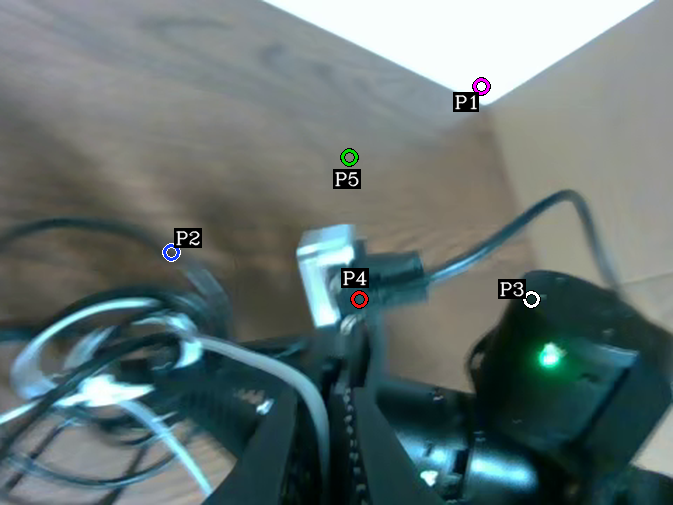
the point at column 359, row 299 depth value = 19.1 centimetres
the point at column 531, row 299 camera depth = 19.2 centimetres
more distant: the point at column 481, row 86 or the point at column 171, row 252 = the point at column 481, row 86
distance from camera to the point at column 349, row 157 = 56.8 centimetres
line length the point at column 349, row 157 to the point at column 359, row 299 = 40.2 centimetres
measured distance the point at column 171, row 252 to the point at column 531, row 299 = 27.9 centimetres
